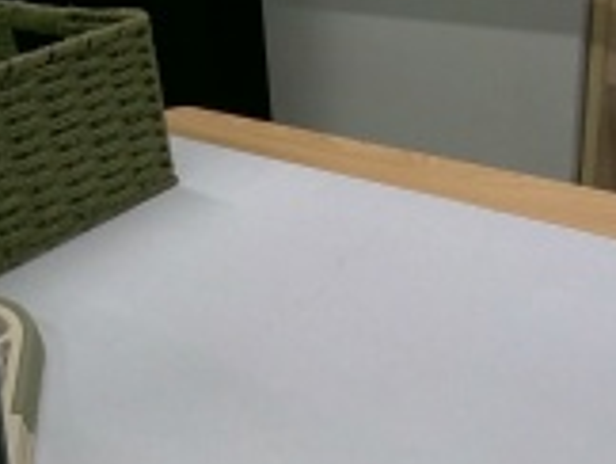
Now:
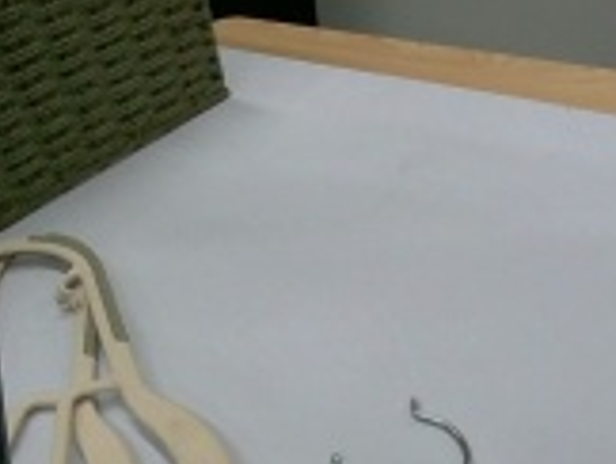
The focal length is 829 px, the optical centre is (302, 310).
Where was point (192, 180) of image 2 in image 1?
[137, 262]
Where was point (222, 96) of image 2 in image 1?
[170, 184]
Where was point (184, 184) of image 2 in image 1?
[129, 266]
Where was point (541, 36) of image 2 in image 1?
[479, 136]
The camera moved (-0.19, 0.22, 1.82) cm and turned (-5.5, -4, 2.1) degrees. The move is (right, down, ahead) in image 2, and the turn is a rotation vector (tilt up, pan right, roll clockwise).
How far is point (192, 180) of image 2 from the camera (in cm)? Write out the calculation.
Same point in image 1: (137, 262)
Lens distortion: small
Corrected for the turn = (137, 262) rotated by (5.5, 4, -2.1) degrees = (192, 188)
Disparity in y = 188 − 180 = 8 px, too small to triangulate
Depth ≈ 48.7 cm
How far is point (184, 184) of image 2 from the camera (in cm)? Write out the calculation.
Same point in image 1: (129, 266)
Lens distortion: small
Corrected for the turn = (129, 266) rotated by (5.5, 4, -2.1) degrees = (184, 192)
Disparity in y = 192 − 184 = 8 px, too small to triangulate
Depth ≈ 48.6 cm
